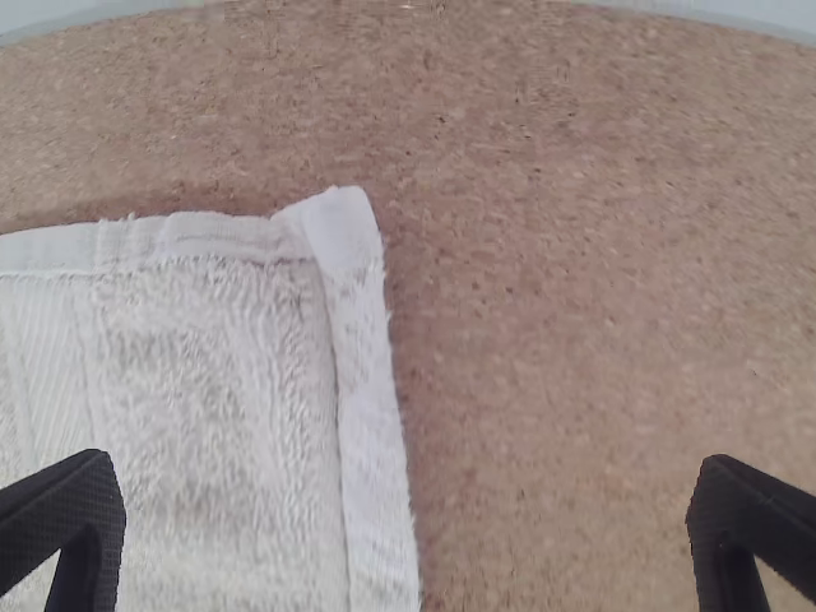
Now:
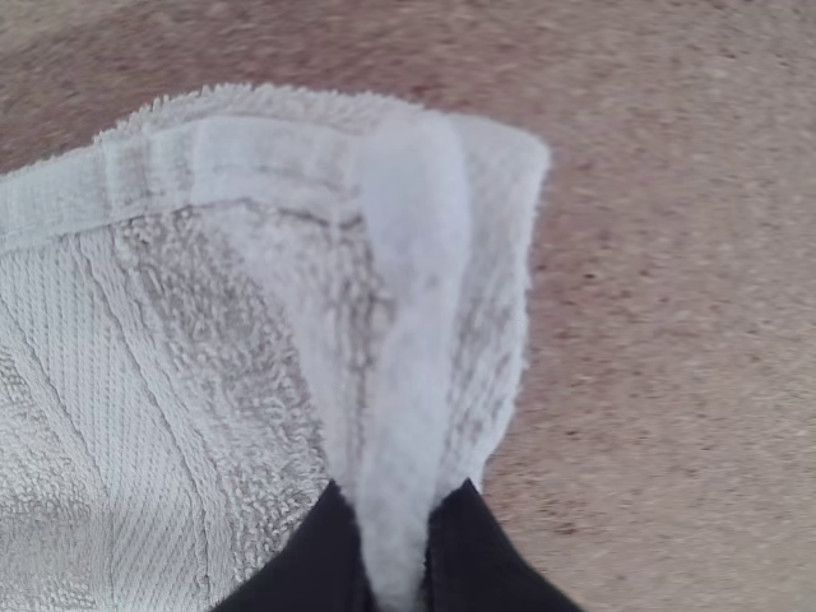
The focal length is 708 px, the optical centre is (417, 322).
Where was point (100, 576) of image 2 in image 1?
out of view
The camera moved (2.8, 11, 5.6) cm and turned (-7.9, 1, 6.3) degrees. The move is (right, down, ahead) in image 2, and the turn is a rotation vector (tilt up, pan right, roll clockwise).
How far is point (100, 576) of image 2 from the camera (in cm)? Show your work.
Same point in image 1: out of view, so can't triangulate
Depth ≈ 11.4 cm
